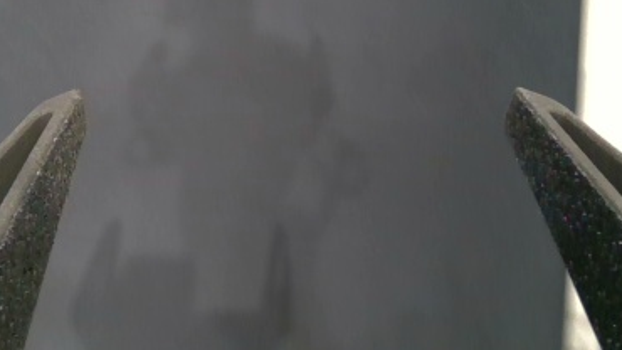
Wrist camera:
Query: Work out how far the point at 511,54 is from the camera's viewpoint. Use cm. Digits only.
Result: 42.5
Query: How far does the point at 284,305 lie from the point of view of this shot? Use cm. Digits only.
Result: 35.4
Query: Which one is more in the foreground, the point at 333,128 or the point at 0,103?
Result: point at 0,103
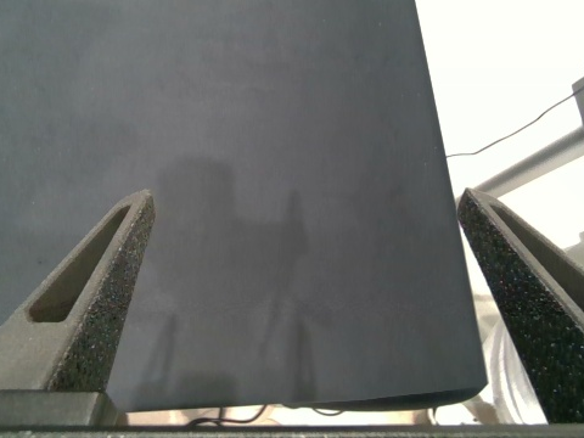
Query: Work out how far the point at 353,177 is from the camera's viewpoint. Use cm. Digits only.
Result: 37.6
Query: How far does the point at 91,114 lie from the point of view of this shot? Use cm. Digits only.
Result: 32.7
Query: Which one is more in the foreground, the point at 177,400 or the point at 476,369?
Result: point at 177,400
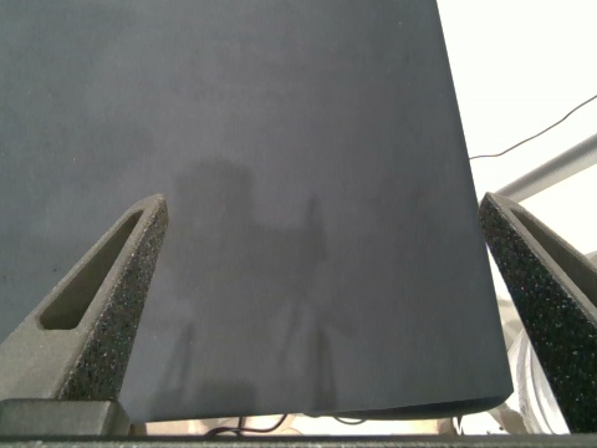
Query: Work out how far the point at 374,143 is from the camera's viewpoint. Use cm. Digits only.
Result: 38.7
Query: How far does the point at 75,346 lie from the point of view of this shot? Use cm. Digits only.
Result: 7.2
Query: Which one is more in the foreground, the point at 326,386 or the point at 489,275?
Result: point at 326,386
